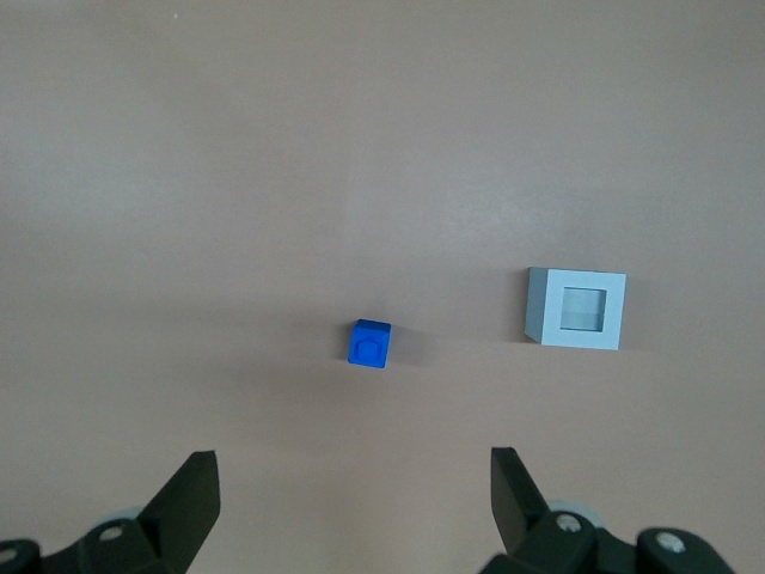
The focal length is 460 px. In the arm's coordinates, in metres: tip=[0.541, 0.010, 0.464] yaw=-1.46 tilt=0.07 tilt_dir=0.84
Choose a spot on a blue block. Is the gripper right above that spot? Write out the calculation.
Blue block: pixel (371, 337)
Going straight down, the gripper lands at: (399, 300)
Error right in the picture ≈ -0.033 m
Error up in the picture ≈ -0.038 m
Picture right, in the arm's axes = (cos(yaw), sin(yaw)) = (cos(-1.46), sin(-1.46)) = (0.111, -0.994)
Picture up, in the arm's axes = (-sin(yaw), cos(yaw)) = (0.994, 0.111)
Move = error right * picture right + error up * picture up = -0.033 * (0.111, -0.994) + (-0.038) * (0.994, 0.111) = (-0.041, 0.029) m
New position = tip + move = (0.541, 0.010) + (-0.041, 0.029) = (0.500, 0.039) m
Length of the move = sqrt((-0.041)^2 + 0.029^2) = 0.050 m
Lined up (within 0.02 m)? 0.050 >= 0.02, so no
